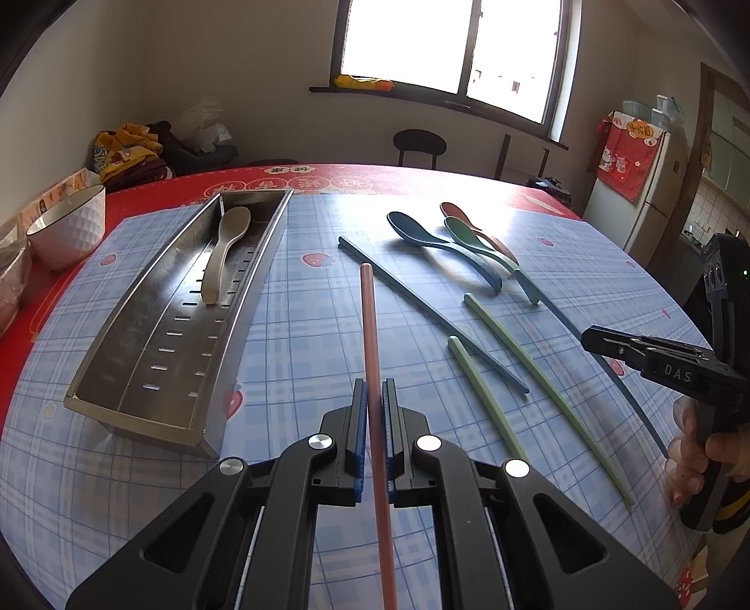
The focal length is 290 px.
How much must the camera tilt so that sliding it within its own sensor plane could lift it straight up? 40 deg
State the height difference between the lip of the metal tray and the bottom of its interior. 40 millimetres
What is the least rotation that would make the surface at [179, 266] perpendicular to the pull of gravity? 89 deg
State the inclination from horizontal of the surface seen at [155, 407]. 1 deg
